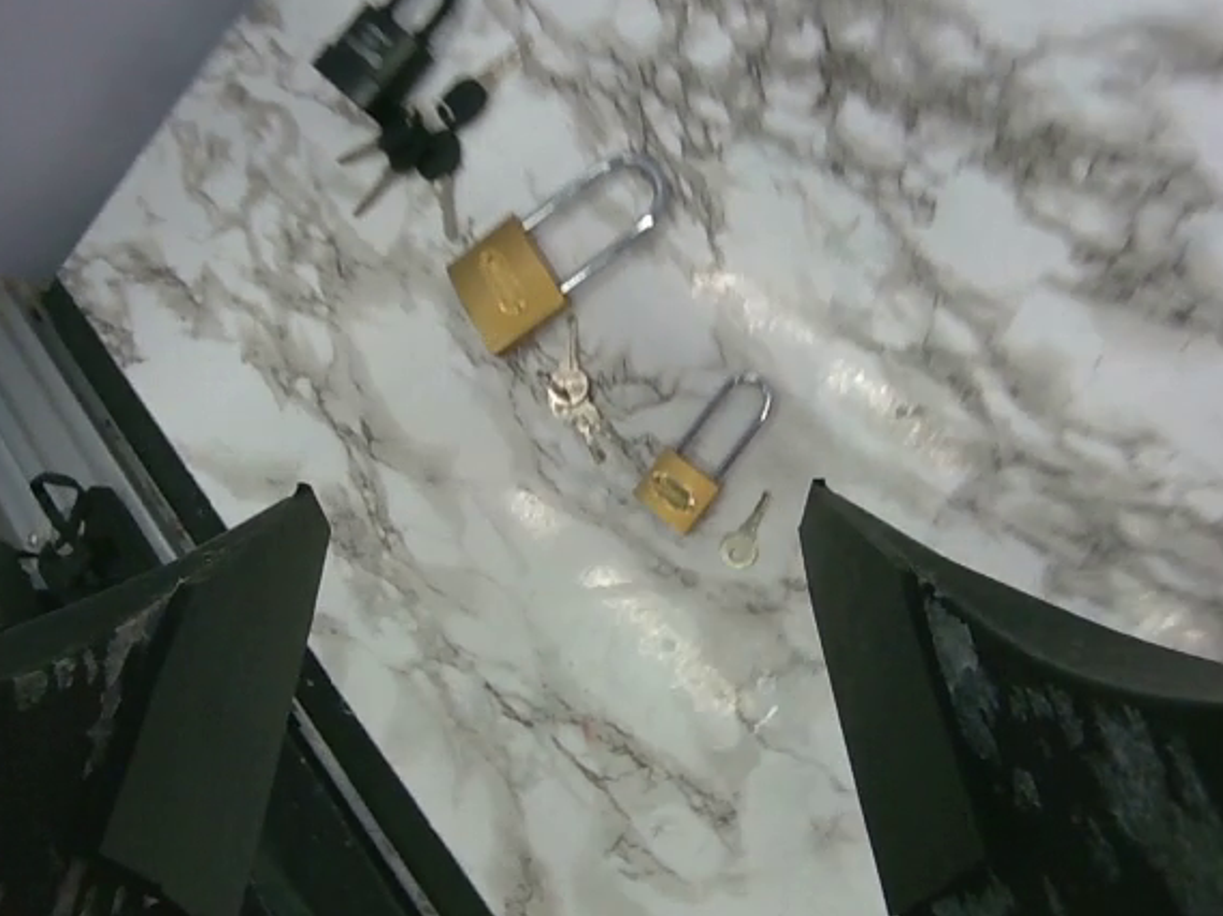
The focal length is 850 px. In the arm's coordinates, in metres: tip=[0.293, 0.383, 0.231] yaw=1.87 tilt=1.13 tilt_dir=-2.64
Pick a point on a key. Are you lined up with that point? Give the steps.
Key: pixel (740, 551)
Spot straight below the gripper: (794, 557)
Error right in the picture ≈ -0.022 m
Error up in the picture ≈ 0.003 m
Picture right, in the arm's axes = (cos(yaw), sin(yaw)) = (cos(1.87), sin(1.87)) = (-0.295, 0.956)
Picture up, in the arm's axes = (-sin(yaw), cos(yaw)) = (-0.956, -0.295)
Move = error right × picture right + error up × picture up = -0.022 × (-0.295, 0.956) + 0.003 × (-0.956, -0.295) = (0.004, -0.022) m
Target = tip + move = (0.293, 0.383) + (0.004, -0.022) = (0.297, 0.361) m
Length of the move = √(0.004² + (-0.022)²) = 0.022 m
Lined up (within 0.02 m)? 0.022 ≥ 0.02, so no
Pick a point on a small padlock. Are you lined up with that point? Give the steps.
Small padlock: pixel (510, 289)
Spot straight below the gripper: (794, 557)
Error right in the picture ≈ -0.123 m
Error up in the picture ≈ 0.129 m
Picture right, in the arm's axes = (cos(yaw), sin(yaw)) = (cos(1.87), sin(1.87)) = (-0.295, 0.956)
Picture up, in the arm's axes = (-sin(yaw), cos(yaw)) = (-0.956, -0.295)
Move = error right × picture right + error up × picture up = -0.123 × (-0.295, 0.956) + 0.129 × (-0.956, -0.295) = (-0.087, -0.156) m
Target = tip + move = (0.293, 0.383) + (-0.087, -0.156) = (0.206, 0.227) m
Length of the move = √((-0.087)² + (-0.156)²) = 0.179 m
Lined up (within 0.02 m)? 0.179 ≥ 0.02, so no
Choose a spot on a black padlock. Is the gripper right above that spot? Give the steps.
Black padlock: pixel (377, 59)
Spot straight below the gripper: (794, 557)
Error right in the picture ≈ -0.200 m
Error up in the picture ≈ 0.267 m
Picture right, in the arm's axes = (cos(yaw), sin(yaw)) = (cos(1.87), sin(1.87)) = (-0.295, 0.956)
Picture up, in the arm's axes = (-sin(yaw), cos(yaw)) = (-0.956, -0.295)
Move = error right × picture right + error up × picture up = -0.200 × (-0.295, 0.956) + 0.267 × (-0.956, -0.295) = (-0.196, -0.270) m
Target = tip + move = (0.293, 0.383) + (-0.196, -0.270) = (0.097, 0.113) m
Length of the move = √((-0.196)² + (-0.270)²) = 0.334 m
Lined up (within 0.02 m)? 0.334 ≥ 0.02, so no
